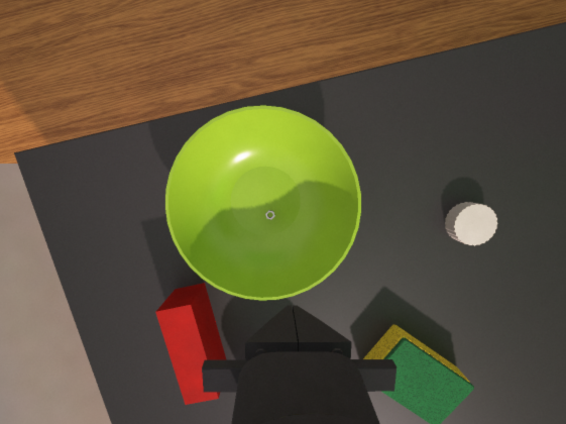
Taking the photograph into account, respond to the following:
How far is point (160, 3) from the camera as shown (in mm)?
863

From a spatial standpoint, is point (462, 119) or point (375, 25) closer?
point (462, 119)

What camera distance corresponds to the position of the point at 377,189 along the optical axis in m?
0.332

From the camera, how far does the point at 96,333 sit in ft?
1.173

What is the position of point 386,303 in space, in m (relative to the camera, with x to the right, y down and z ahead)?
(0.128, 0.113, 0.355)

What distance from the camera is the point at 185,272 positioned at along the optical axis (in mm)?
346

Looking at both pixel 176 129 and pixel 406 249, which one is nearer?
pixel 176 129

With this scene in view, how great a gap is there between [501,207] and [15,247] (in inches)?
25.52

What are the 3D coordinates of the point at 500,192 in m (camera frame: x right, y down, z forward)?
(0.249, -0.022, 0.334)

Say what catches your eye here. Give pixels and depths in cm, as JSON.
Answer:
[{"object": "bowl", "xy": [255, 182], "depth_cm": 32.5}, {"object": "block", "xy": [191, 338], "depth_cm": 29.9}, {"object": "sponge", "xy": [422, 377], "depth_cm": 33.3}, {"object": "cap", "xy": [471, 223], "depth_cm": 32.1}]

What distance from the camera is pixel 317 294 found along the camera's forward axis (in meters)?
0.352

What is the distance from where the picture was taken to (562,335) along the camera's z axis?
0.364 metres

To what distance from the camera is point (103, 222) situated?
33.5 cm

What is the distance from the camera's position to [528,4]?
2.884 feet

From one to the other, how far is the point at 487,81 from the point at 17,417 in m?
0.699

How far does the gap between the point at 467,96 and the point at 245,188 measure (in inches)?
10.34

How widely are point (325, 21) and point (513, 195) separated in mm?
791
